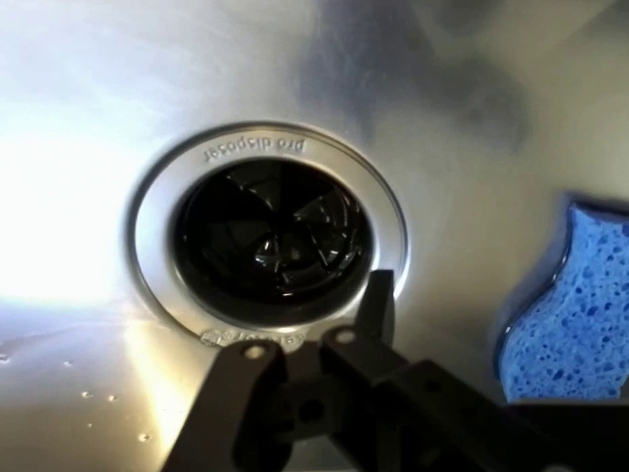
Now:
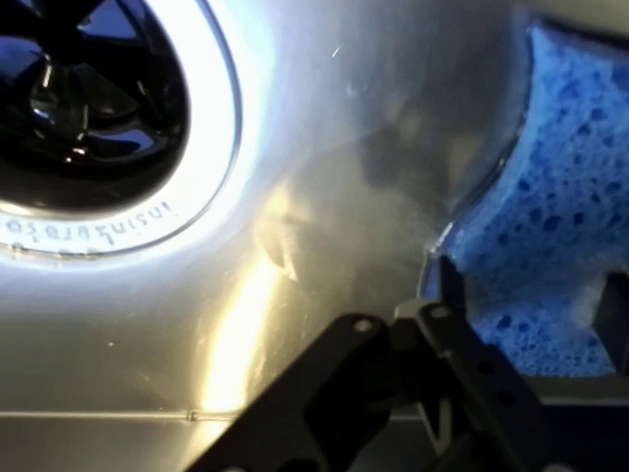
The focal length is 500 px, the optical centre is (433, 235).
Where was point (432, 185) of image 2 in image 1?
[508, 293]
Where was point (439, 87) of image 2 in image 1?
[516, 238]
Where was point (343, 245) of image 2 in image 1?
[450, 334]
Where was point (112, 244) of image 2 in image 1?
hidden
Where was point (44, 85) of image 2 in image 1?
[265, 248]
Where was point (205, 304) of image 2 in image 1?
hidden
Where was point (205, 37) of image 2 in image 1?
[392, 222]
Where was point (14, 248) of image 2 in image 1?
hidden
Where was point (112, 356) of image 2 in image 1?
hidden
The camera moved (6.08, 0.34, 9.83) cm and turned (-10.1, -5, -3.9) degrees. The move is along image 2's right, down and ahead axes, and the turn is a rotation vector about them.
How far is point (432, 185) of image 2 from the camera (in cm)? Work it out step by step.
Same point in image 1: (508, 293)
Lens distortion: small
With the camera's turn undone = (508, 293) rotated by (10.1, 5, 3.9) degrees = (552, 211)
Parallax in x = 552 - 432 = 120 px
Pixels from centre = 552 - 433 = 119 px
Depth = (focal length · move right - pixels from centre · move ahead) / parallax = (500 · 6.08 - 119 · 9.83) / 120 = (3040 - 1169.77) / 120 = 1870.23 / 120 = 15.6 cm
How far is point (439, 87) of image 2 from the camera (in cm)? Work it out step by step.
Same point in image 1: (516, 238)
Lens distortion: small
With the camera's turn undone = (516, 238) rotated by (10.1, 5, 3.9) degrees = (566, 156)
Parallax in x = 566 - 439 = 127 px
Pixels from centre = 566 - 433 = 133 px
Depth = (focal length · move right - pixels from centre · move ahead) / parallax = (500 · 6.08 - 133 · 9.83) / 127 = (3040 - 1307.39) / 127 = 1732.61 / 127 = 13.6 cm
